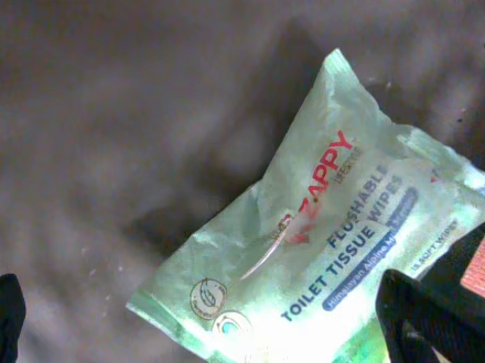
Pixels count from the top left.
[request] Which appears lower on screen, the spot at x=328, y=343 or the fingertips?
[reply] the spot at x=328, y=343
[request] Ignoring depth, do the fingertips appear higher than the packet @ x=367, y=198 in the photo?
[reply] no
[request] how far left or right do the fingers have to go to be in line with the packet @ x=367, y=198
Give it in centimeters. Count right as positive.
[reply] 5.5
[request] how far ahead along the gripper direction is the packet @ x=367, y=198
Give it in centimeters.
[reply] 2.9
